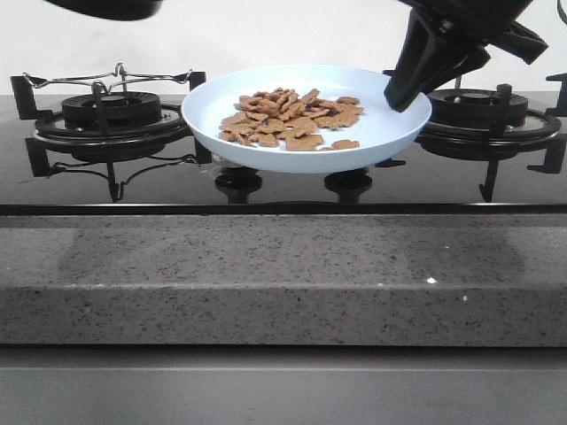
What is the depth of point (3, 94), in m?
0.799
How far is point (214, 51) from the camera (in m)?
0.764
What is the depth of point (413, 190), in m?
0.844
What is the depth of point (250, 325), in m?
0.242
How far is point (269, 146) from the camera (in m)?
0.303
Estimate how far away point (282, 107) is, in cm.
33.4
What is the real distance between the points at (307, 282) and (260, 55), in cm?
61.8
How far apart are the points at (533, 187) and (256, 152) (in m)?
0.761
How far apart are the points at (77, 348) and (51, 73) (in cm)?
66.4
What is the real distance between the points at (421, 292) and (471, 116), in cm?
30.8
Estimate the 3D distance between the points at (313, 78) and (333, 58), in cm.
38.6
